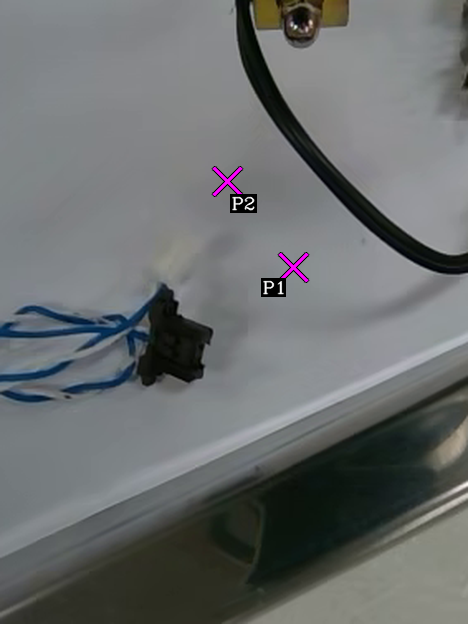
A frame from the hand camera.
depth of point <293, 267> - 0.11 metres
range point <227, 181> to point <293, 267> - 0.02 metres
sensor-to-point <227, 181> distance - 0.12 metres
